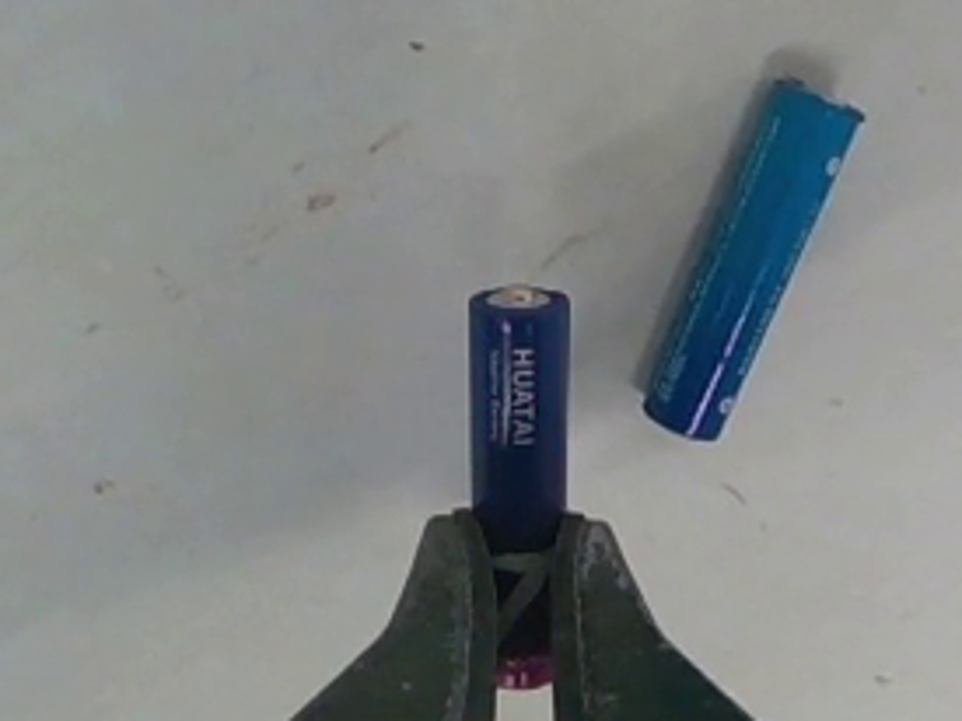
What's the actual width across the loose battery at (753, 260) in mm? Return JSON. -> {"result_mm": 11}
Can you estimate how long the loose battery at (753, 260) is in mm? Return JSON. -> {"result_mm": 43}
How far is the held battery at (519, 407) from where the picture was taken in mm? Return JSON. -> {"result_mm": 138}
